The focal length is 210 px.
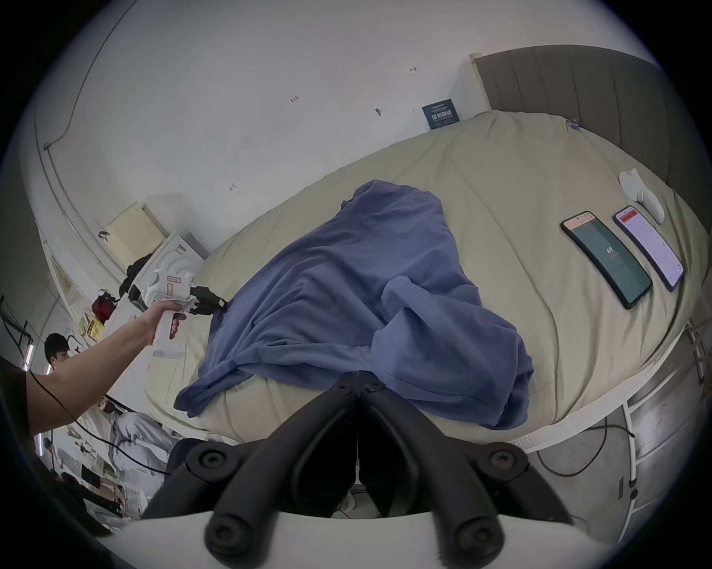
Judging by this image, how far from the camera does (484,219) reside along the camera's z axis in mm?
286

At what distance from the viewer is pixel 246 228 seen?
1.125 metres

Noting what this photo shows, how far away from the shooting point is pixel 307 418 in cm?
6.5

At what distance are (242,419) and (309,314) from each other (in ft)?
0.682

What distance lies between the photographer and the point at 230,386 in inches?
12.19

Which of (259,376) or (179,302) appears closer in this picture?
(259,376)

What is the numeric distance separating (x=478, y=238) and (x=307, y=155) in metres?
1.078

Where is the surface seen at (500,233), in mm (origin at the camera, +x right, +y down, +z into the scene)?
(210, -74, 255)

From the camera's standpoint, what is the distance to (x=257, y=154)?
3.216ft

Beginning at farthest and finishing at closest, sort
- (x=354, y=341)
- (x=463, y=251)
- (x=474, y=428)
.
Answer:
(x=463, y=251) > (x=354, y=341) > (x=474, y=428)

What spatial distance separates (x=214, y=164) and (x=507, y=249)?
1511 millimetres

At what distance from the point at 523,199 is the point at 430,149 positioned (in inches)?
17.37

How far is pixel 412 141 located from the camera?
0.782 meters

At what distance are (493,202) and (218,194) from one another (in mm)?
1513

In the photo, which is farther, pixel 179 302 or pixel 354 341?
pixel 179 302

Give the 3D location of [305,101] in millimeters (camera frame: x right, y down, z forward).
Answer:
(-260, -938, 789)

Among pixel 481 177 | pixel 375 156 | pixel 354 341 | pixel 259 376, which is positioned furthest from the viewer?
pixel 375 156

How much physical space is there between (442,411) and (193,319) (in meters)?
0.837

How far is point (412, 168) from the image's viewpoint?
0.528m

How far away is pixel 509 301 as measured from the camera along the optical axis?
0.195 metres

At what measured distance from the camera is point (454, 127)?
0.674 meters

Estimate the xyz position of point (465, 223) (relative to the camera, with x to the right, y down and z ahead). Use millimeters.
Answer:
(176, -98, 302)

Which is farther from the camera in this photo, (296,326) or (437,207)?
(437,207)
